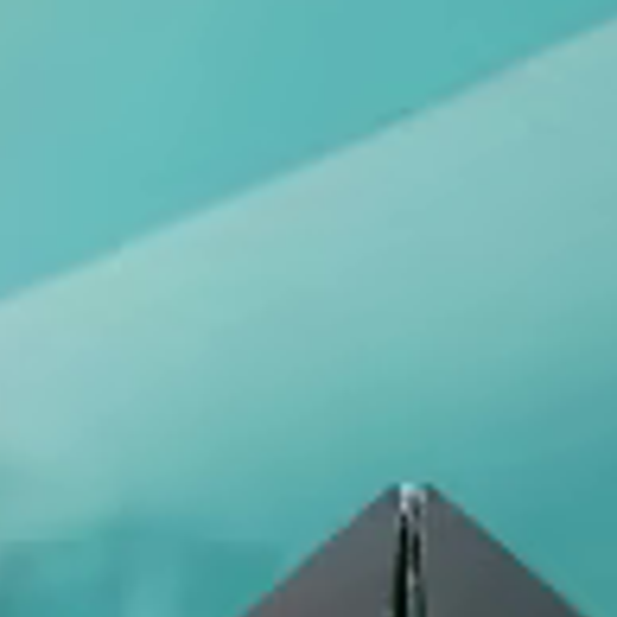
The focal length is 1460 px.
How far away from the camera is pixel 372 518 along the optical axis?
0.157 meters

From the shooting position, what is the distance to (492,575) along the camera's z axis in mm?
138

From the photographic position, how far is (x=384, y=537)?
15.0 cm

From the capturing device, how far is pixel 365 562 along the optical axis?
0.143m

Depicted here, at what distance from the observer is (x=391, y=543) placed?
0.148 m
